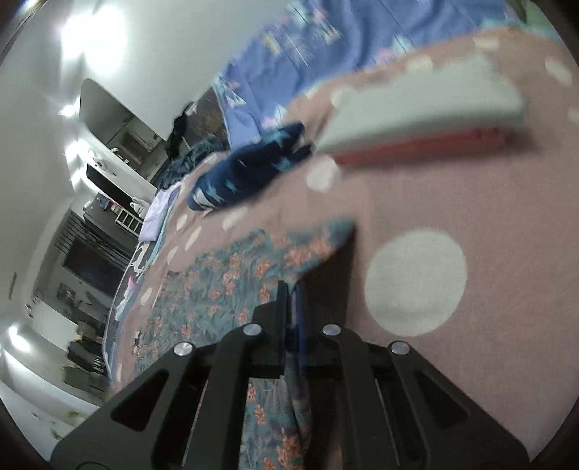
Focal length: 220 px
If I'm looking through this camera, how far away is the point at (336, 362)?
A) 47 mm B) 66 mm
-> B) 66 mm
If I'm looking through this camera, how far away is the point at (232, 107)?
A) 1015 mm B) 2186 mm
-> A) 1015 mm
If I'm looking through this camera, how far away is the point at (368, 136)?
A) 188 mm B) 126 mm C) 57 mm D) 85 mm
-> A) 188 mm
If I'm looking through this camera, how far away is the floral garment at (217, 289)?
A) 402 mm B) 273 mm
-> B) 273 mm
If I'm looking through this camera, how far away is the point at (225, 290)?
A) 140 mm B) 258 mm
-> B) 258 mm
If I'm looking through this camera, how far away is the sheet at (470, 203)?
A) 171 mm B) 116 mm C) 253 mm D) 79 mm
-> B) 116 mm
